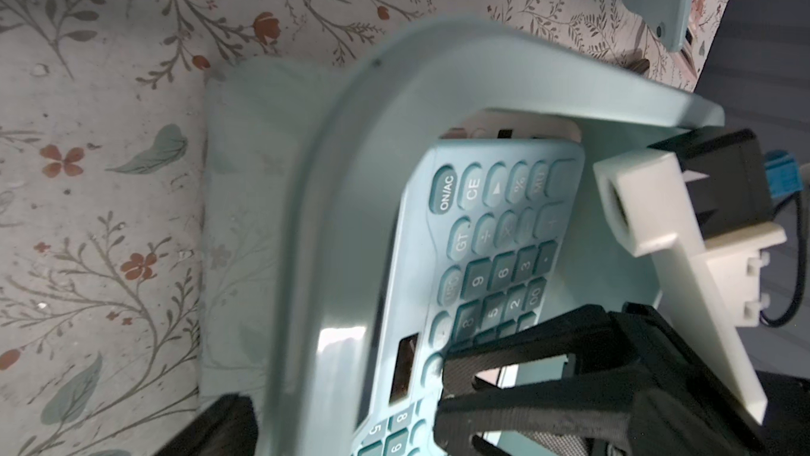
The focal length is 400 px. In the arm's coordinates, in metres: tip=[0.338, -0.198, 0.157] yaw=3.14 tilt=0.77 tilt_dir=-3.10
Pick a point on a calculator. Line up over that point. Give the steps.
Calculator: at (487, 195)
Going straight down, the gripper lands at: (225, 204)
Offset right in the image: about 0.075 m
Offset up in the image: about 0.012 m
Image right, in the arm's axes = (cos(yaw), sin(yaw)) = (cos(3.14), sin(3.14)) = (-1.000, 0.002)
Image up, in the arm's axes = (-sin(yaw), cos(yaw)) = (-0.002, -1.000)
Move = offset right * image right + offset up * image up = 0.075 * (-1.000, 0.002) + 0.012 * (-0.002, -1.000) = (-0.075, -0.012) m
Target = tip + move = (0.338, -0.198) + (-0.075, -0.012) = (0.263, -0.210) m
Distance to move = sqrt((-0.075)^2 + (-0.012)^2) = 0.076 m
Lined up already (within 0.02 m)? 0.076 >= 0.02, so no
